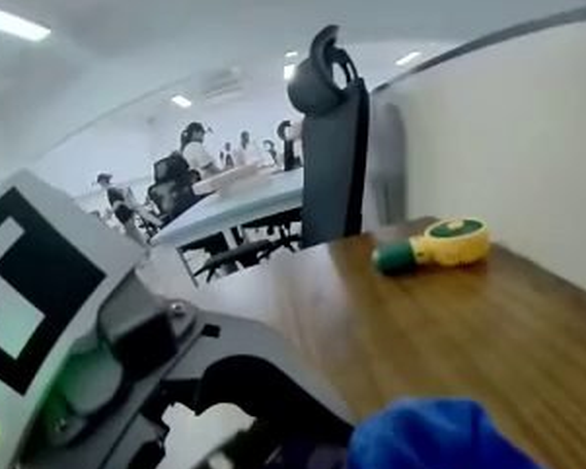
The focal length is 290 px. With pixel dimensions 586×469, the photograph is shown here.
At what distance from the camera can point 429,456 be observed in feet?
0.231

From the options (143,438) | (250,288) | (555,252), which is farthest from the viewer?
(250,288)

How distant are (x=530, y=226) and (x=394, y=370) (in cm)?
25.0

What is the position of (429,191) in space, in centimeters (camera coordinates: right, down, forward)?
(24.6, -9.3, 53.6)

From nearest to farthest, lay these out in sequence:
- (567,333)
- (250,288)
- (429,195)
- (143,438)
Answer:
1. (143,438)
2. (567,333)
3. (250,288)
4. (429,195)

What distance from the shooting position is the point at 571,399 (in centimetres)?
10.5

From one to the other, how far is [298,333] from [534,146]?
32.2cm

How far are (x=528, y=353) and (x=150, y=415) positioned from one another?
24.0cm

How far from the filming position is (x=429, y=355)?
0.193 meters

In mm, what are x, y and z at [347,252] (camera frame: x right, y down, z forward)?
(81, 25, 459)

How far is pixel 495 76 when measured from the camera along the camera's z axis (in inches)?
12.28

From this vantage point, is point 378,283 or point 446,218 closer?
point 378,283

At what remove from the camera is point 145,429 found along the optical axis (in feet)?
0.362

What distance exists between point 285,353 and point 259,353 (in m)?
0.014

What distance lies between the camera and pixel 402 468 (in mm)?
65

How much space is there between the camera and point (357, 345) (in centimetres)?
23.4

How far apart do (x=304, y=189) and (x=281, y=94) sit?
13.318 feet

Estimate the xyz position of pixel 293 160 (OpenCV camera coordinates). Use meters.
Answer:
(-0.012, -0.619, 2.679)

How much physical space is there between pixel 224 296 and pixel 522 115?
0.442 m

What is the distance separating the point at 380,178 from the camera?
2.616 ft

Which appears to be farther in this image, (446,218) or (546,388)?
(446,218)

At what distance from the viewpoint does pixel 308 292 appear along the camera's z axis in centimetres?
36.3
